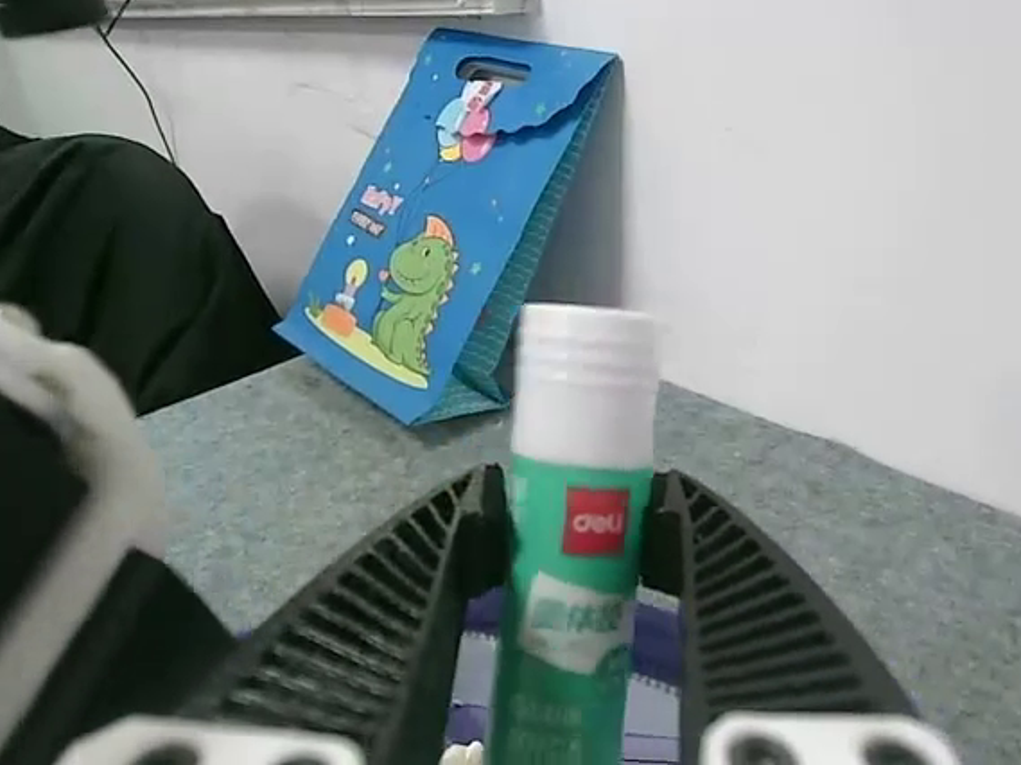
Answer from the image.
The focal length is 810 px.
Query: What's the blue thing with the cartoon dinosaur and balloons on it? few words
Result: a paper gift bag
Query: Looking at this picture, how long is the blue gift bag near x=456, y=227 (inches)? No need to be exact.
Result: 10 inches.
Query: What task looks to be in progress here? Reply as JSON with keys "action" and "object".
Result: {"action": "holding in gripper", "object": "green and white glue stick"}
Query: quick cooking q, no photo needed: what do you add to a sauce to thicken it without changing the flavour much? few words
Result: a cornstarch slurry
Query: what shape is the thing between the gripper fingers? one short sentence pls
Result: It's a slim upright cylinder.
